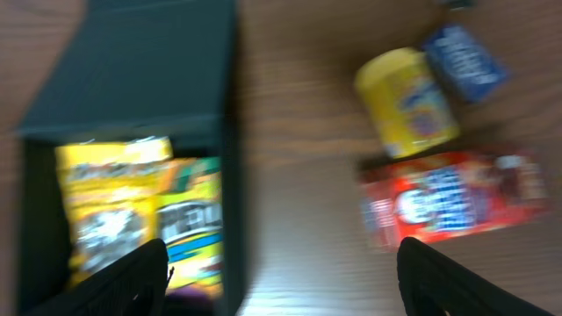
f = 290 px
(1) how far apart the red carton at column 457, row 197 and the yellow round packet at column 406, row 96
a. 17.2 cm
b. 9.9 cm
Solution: b
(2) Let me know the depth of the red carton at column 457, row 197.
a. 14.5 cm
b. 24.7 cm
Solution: b
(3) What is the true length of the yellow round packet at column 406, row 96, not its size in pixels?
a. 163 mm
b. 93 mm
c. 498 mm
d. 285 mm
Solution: b
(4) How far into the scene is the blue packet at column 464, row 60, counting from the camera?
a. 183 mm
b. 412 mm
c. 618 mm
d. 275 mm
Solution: d
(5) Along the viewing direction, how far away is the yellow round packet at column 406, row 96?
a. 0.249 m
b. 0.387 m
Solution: a
